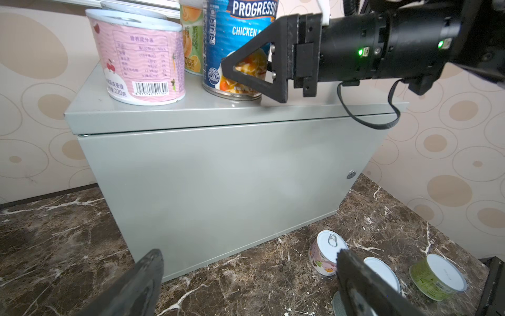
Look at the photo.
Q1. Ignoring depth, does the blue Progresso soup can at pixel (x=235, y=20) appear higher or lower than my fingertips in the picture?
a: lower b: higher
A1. b: higher

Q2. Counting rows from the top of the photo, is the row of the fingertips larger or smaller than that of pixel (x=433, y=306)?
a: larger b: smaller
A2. b: smaller

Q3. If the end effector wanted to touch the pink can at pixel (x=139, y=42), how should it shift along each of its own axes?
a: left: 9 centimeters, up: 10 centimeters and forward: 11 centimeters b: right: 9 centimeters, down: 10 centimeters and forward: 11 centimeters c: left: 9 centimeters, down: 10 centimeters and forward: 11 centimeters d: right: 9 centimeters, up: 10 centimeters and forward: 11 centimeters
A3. a: left: 9 centimeters, up: 10 centimeters and forward: 11 centimeters

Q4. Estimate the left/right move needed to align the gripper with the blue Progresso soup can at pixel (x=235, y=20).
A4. left: 1 centimeter

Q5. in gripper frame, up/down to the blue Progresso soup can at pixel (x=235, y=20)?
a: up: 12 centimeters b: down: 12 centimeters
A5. a: up: 12 centimeters

